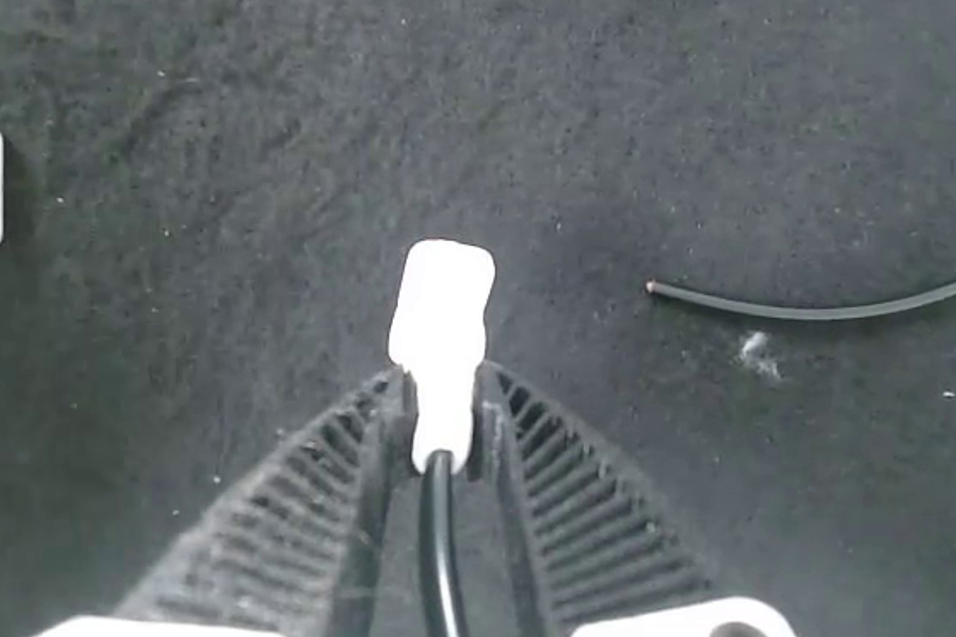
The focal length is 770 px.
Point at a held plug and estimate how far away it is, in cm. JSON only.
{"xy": [439, 308], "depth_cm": 13.9}
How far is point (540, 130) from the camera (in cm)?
18.3
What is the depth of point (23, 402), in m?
0.178
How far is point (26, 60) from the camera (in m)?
0.181
